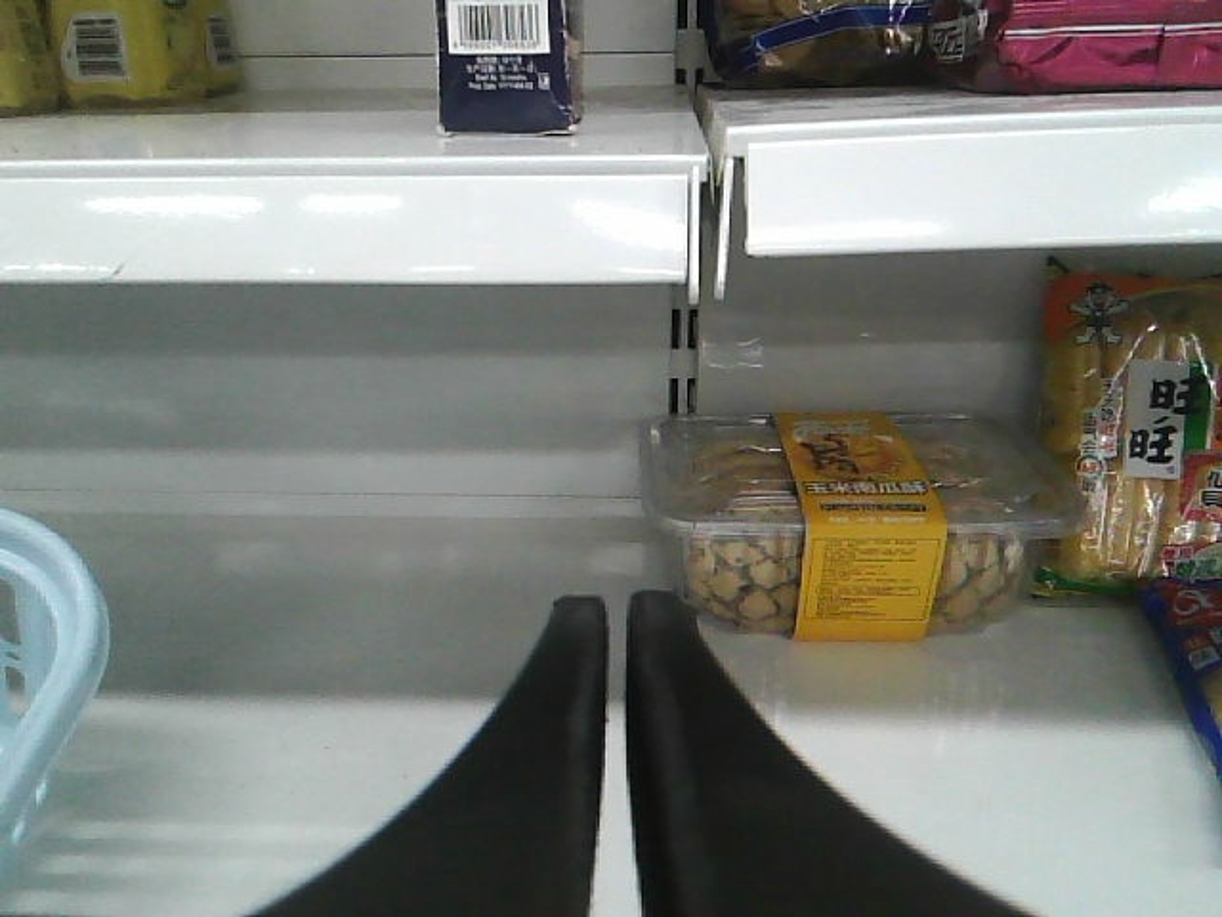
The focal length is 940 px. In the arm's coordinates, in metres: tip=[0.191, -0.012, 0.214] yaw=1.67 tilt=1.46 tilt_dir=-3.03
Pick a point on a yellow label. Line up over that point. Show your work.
Yellow label: at (869, 526)
Going straight down, the gripper lands at: (614, 660)
Gap right in the image ≈ 0.130 m
Gap up in the image ≈ 0.320 m
Image right, in the arm's axes = (cos(yaw), sin(yaw)) = (cos(1.67), sin(1.67)) = (-0.099, 0.995)
Image up, in the arm's axes = (-sin(yaw), cos(yaw)) = (-0.995, -0.099)
Move = gap right × image right + gap up × image up = 0.130 × (-0.099, 0.995) + 0.320 × (-0.995, -0.099) = (-0.331, 0.098) m
Target = tip + move = (0.191, -0.012) + (-0.331, 0.098) = (-0.140, 0.086) m
Length of the move = √((-0.331)² + 0.098²) = 0.345 m
Lined up to begin with (within 0.02 m)? 0.345 ≥ 0.02, so no
